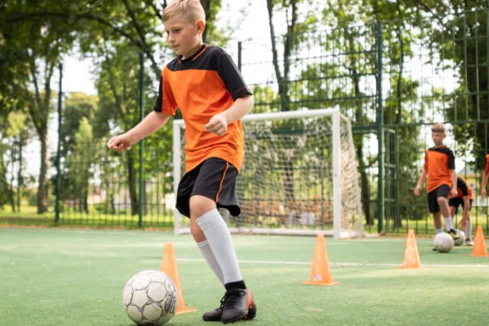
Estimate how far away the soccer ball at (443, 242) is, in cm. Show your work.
Opposite edges: (432, 242), (454, 242)
Real size: about 30.3 cm
Apparent size = 454 - 432 = 22 px
Focal length: about 700 px
Distance = focal length * real size / apparent size = 700 * 30.3 / 22 = 964.1 cm
